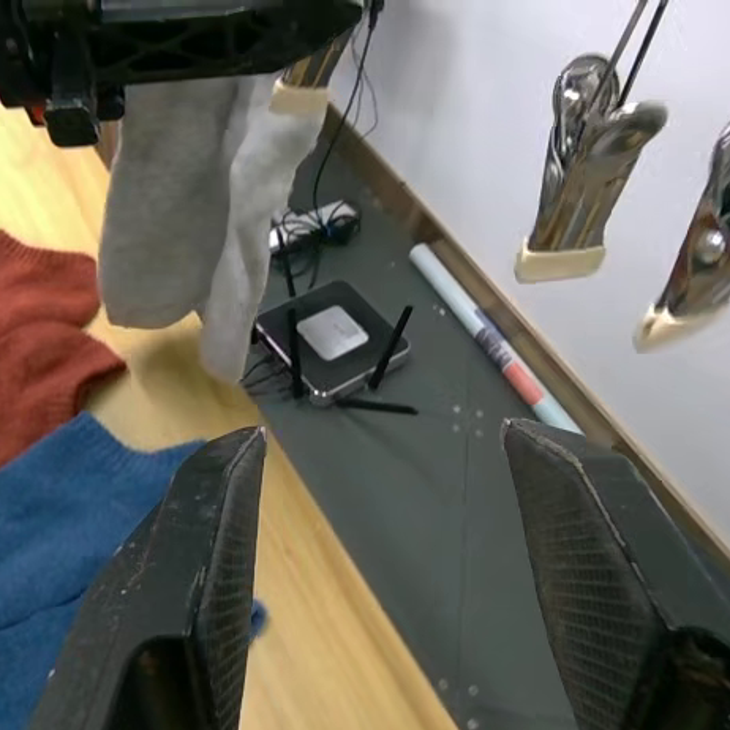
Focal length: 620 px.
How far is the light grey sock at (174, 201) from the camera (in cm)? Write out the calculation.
Physical size ≈ 5.2 cm
Opposite edges: (110, 190), (227, 211)
Apparent size = √((227 - 110)² + (211 - 190)²) = 119 px
Depth = focal length · physical size / apparent size = 620 · 5.2 / 119 = 27.1 cm
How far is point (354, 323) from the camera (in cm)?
123.5
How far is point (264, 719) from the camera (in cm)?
26.1
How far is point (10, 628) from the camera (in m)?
0.256
